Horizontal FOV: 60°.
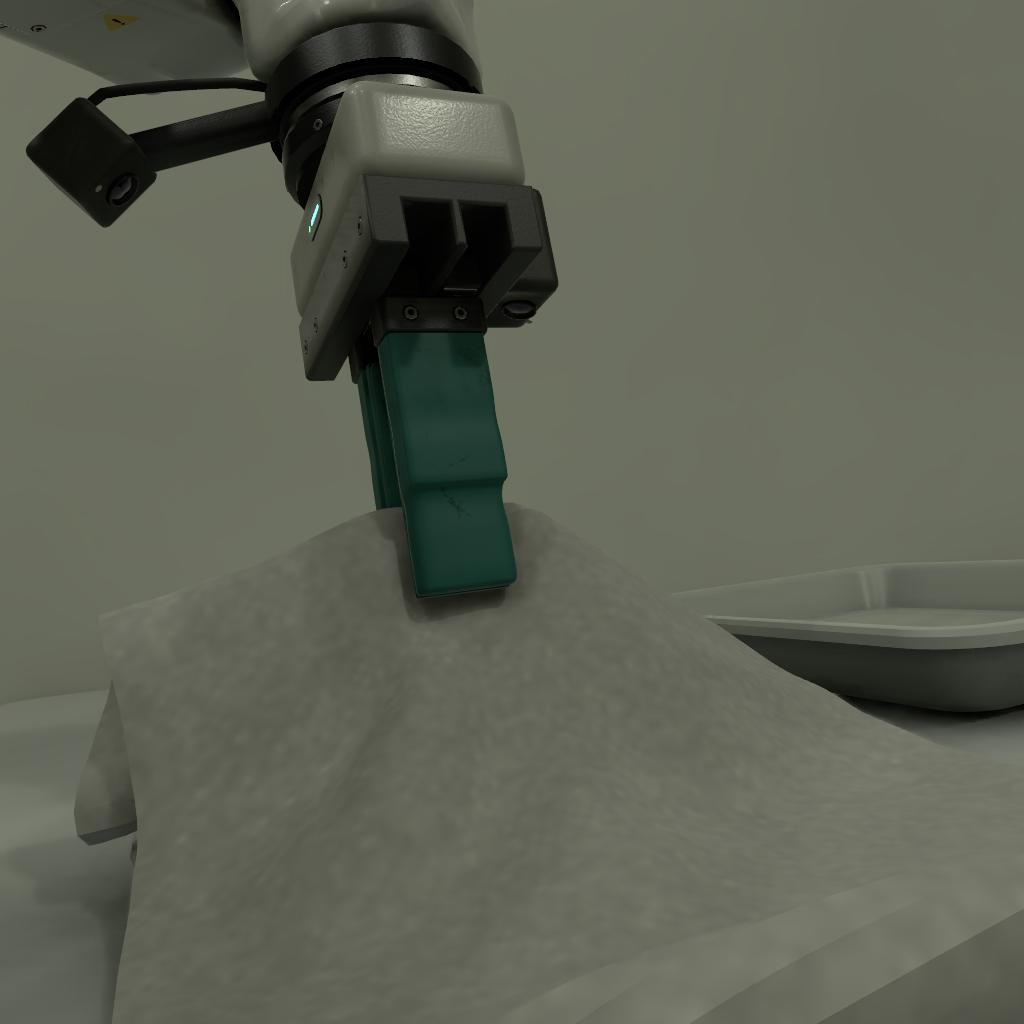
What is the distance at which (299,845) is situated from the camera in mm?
190

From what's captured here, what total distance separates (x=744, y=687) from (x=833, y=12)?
104.2cm

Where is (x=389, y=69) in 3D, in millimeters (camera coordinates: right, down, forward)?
(-35, -128, 258)

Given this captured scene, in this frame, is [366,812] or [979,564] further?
[979,564]

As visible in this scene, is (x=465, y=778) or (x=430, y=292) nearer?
(x=465, y=778)

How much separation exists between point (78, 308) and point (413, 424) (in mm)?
670

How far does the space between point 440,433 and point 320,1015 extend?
0.147m

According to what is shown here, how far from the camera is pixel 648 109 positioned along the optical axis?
3.146 ft

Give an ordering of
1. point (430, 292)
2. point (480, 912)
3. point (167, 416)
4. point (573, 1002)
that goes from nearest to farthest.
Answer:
1. point (573, 1002)
2. point (480, 912)
3. point (430, 292)
4. point (167, 416)

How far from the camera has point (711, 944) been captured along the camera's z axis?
90mm

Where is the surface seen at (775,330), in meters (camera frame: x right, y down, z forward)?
(0.290, -0.199, 0.983)

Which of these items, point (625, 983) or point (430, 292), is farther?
point (430, 292)

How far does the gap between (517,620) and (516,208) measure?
0.370 ft

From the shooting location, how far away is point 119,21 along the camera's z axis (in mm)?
276

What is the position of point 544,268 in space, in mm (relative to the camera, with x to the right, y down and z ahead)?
(10, -76, 280)

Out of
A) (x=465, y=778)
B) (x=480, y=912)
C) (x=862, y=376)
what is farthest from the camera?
(x=862, y=376)

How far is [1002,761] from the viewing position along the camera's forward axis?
256 millimetres

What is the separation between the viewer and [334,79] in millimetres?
258

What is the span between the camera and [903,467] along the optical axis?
101.6 cm

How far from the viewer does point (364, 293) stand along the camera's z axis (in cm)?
24.9

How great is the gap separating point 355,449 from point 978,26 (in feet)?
3.033

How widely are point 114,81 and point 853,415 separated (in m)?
0.864

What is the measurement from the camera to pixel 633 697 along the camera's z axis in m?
0.236
